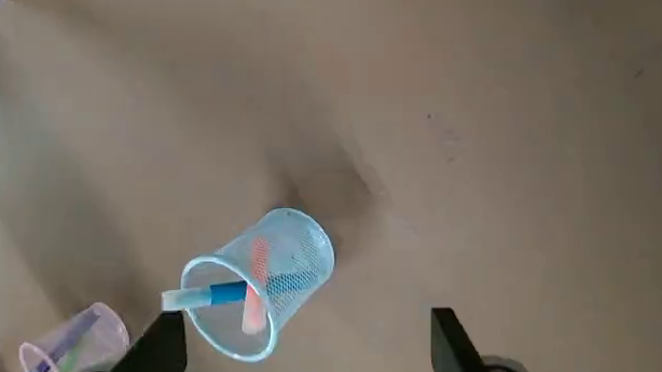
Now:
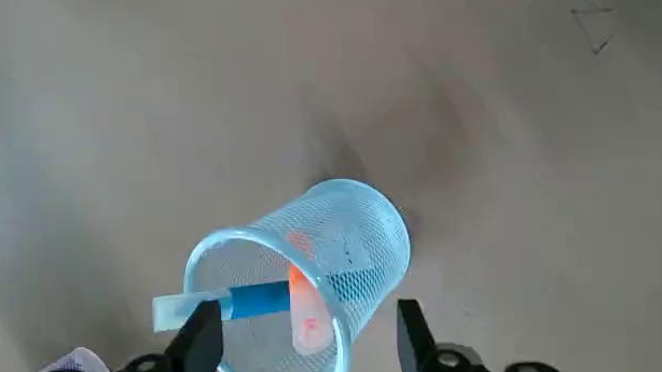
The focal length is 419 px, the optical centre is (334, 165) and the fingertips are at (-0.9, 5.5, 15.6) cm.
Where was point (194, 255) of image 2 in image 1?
[187, 266]
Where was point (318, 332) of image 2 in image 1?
[257, 322]
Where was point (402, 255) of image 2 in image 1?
[329, 263]
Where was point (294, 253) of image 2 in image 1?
[248, 273]
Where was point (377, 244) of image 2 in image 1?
[313, 255]
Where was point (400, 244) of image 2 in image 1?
[328, 257]
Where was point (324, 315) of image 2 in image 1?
[262, 312]
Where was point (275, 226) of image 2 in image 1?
[237, 253]
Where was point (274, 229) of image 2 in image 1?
[236, 255]
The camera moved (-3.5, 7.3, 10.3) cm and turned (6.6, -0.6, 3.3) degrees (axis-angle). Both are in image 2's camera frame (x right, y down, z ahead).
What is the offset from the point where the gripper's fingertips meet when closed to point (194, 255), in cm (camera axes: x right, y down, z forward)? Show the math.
In image 1: (187, 266)
Lens distortion: small
Without the rotation = (187, 266) rotated by (-6.6, 0.6, -3.3) degrees = (194, 327)
Parallax in y = 327 - 255 = 72 px
Pixels from centre = 327 - 165 = 162 px
Depth = (focal length * move down - pixels from centre * move ahead) / parallax = (419 * 7.3 - 162 * 10.3) / 72 = (3058.7 - 1668.6) / 72 = 1390.1 / 72 = 19.3 cm
Right of the camera = (x - centre x) * depth / focal length = (194 - 334) * 19.3 / 419 = -6.4 cm
Down from the camera = (y - centre y) * depth / focal length = (255 - 165) * 19.3 / 419 = 4.1 cm
Offset = (right, down, depth) - fingertips = (-6.4, 4.1, 19.3) - (-0.9, 5.5, 15.6) = (-5.5, -1.4, 3.7) cm
Would the fingertips close on that exact spot? no
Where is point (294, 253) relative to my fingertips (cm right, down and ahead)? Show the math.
In image 1: (248, 273)
Lens distortion: small
Without the rotation = (248, 273) rotated by (-6.6, 0.6, -3.3) degrees = (257, 331)
Parallax in y = 331 - 253 = 78 px
Pixels from centre = 331 - 165 = 166 px
Depth = (focal length * move down - pixels from centre * move ahead) / parallax = (419 * 7.3 - 166 * 10.3) / 78 = (3058.7 - 1709.8) / 78 = 1348.9 / 78 = 17.3 cm
Right of the camera = (x - centre x) * depth / focal length = (294 - 334) * 17.3 / 419 = -1.7 cm
Down from the camera = (y - centre y) * depth / focal length = (253 - 165) * 17.3 / 419 = 3.6 cm
Offset = (right, down, depth) - fingertips = (-1.7, 3.6, 17.3) - (-0.9, 5.5, 15.6) = (-0.8, -1.9, 1.7) cm
Would the fingertips close on that exact spot? no
